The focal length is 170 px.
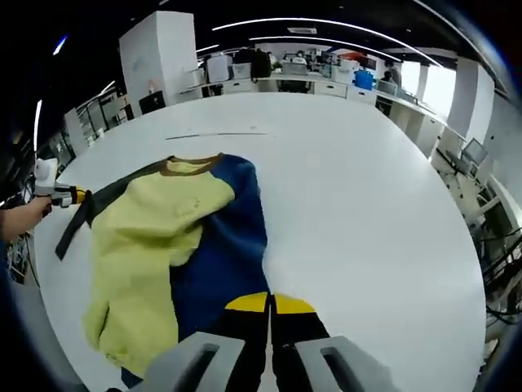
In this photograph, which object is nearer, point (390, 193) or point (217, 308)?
point (217, 308)

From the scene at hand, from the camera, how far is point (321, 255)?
0.163 meters

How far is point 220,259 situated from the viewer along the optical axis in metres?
0.148

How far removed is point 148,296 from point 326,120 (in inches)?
21.33

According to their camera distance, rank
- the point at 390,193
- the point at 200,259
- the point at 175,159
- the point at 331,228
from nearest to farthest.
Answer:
the point at 200,259 < the point at 331,228 < the point at 390,193 < the point at 175,159

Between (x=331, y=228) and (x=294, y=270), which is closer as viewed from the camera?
(x=294, y=270)

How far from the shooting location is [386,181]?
23.9cm

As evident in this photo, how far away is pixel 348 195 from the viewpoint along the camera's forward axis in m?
0.217

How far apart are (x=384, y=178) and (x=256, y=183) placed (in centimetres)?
21.8

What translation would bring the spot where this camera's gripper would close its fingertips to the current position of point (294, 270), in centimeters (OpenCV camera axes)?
(1.5, -0.1, 2.6)

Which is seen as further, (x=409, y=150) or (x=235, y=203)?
(x=409, y=150)

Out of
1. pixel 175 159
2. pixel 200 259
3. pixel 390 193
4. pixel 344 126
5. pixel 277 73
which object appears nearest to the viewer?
pixel 200 259

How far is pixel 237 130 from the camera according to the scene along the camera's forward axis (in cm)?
38.4

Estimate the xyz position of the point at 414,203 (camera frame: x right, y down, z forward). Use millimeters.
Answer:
(238, -15, 203)

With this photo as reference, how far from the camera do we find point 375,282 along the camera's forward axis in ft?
0.446

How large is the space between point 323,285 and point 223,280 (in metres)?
0.089

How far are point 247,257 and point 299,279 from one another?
51mm

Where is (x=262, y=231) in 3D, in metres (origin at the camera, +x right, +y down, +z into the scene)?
(-0.004, 0.019, 0.171)

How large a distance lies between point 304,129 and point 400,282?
367 millimetres

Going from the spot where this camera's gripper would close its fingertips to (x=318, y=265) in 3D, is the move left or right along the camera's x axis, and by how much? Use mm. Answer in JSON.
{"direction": "right", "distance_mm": 38}

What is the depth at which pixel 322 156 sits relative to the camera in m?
0.285

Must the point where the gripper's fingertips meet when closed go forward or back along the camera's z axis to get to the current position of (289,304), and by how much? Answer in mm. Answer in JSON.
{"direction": "back", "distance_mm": 38}

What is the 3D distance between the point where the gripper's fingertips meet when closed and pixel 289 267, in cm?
3.0

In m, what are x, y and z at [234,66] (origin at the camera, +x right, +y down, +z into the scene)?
(-0.424, -1.897, 1.622)

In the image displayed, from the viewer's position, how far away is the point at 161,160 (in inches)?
12.13

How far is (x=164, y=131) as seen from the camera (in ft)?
1.545

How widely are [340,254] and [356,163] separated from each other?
7.49 inches
